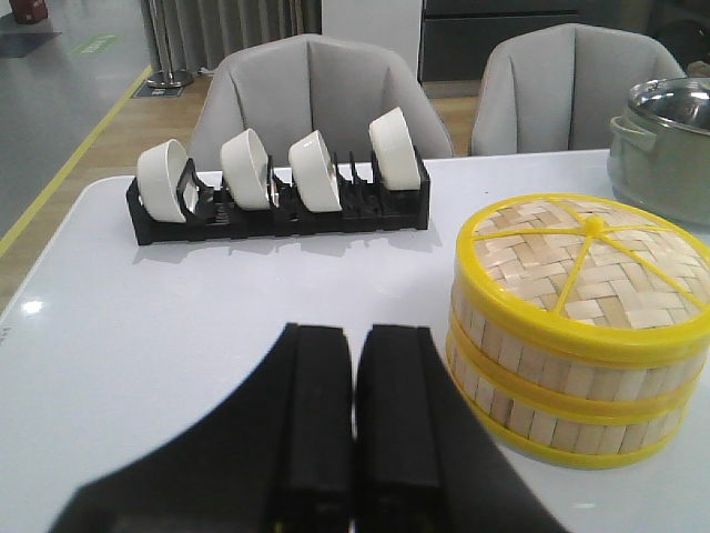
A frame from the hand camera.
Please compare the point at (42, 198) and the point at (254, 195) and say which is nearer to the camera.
The point at (254, 195).
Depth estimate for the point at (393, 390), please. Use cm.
9.0 cm.
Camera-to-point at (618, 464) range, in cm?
45.6 cm.
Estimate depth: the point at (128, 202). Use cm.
72.1 cm.
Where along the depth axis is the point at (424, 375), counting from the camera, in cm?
9.5 cm.
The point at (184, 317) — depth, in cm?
62.5 cm.
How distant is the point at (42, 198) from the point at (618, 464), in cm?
279.9 cm.
